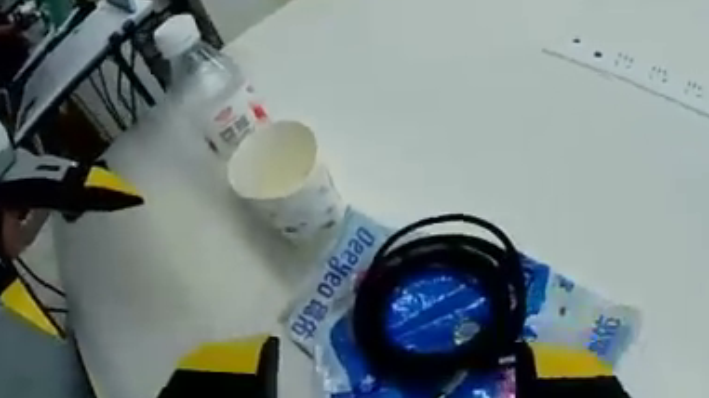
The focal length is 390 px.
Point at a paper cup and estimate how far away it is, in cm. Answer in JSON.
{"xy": [281, 177], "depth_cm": 27.5}
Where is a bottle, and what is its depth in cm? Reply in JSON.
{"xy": [211, 84], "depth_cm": 25.4}
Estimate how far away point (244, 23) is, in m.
1.90
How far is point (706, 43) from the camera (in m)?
0.35
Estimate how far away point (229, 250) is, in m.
0.32
